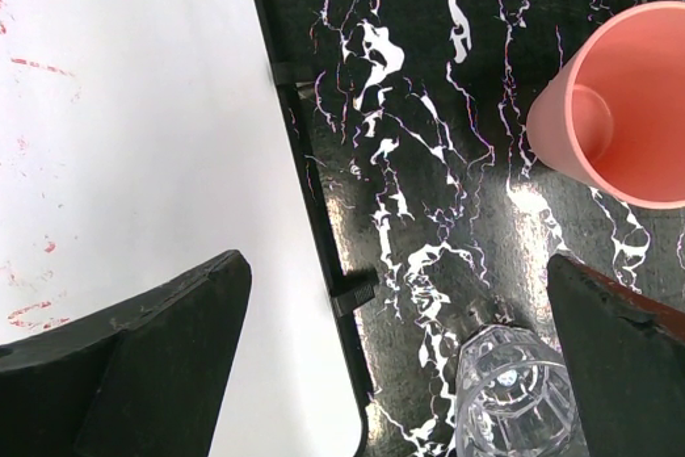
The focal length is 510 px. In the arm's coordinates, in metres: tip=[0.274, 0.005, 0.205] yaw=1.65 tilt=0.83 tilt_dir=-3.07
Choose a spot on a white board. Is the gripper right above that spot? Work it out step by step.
White board: pixel (118, 114)
Where the gripper would land: (402, 215)
Gap right in the picture: about -0.136 m
Gap up in the picture: about 0.055 m
Picture right, in the arm's axes = (cos(yaw), sin(yaw)) = (cos(1.65), sin(1.65)) = (-0.079, 0.997)
Picture up, in the arm's axes = (-sin(yaw), cos(yaw)) = (-0.997, -0.079)
Move = gap right * picture right + gap up * picture up = -0.136 * (-0.079, 0.997) + 0.055 * (-0.997, -0.079) = (-0.044, -0.140) m
New position = tip + move = (0.274, 0.005) + (-0.044, -0.140) = (0.230, -0.135) m
Distance to move = sqrt((-0.044)^2 + (-0.140)^2) = 0.147 m
Lined up (within 0.02 m)? 0.147 >= 0.02, so no
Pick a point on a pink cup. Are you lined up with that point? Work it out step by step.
Pink cup: pixel (655, 101)
Where the gripper would land: (402, 215)
Gap right in the picture: about 0.143 m
Gap up in the picture: about 0.070 m
Picture right, in the arm's axes = (cos(yaw), sin(yaw)) = (cos(1.65), sin(1.65)) = (-0.079, 0.997)
Picture up, in the arm's axes = (-sin(yaw), cos(yaw)) = (-0.997, -0.079)
Move = gap right * picture right + gap up * picture up = 0.143 * (-0.079, 0.997) + 0.070 * (-0.997, -0.079) = (-0.081, 0.137) m
New position = tip + move = (0.274, 0.005) + (-0.081, 0.137) = (0.193, 0.142) m
Distance to move = sqrt((-0.081)^2 + 0.137^2) = 0.159 m
Lined up (within 0.02 m)? 0.159 >= 0.02, so no
